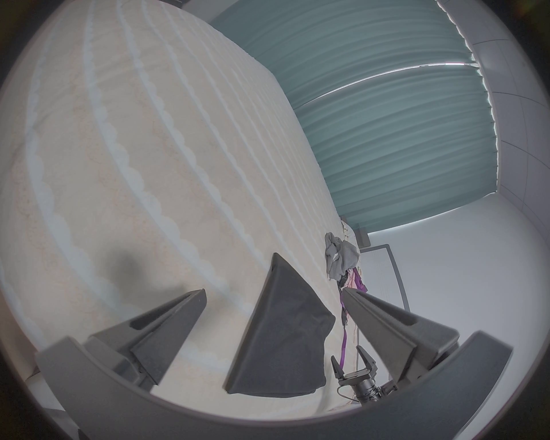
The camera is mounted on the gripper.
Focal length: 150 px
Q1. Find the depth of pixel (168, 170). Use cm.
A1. 13.5cm from the camera.

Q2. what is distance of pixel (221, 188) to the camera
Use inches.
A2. Approximately 7.8in.

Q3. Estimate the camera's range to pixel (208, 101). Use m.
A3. Roughly 0.208m from the viewpoint.

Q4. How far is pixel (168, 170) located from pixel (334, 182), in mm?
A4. That's roughly 1694mm.

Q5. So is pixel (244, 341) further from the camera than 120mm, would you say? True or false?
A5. true

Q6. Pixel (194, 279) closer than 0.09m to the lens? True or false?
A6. false

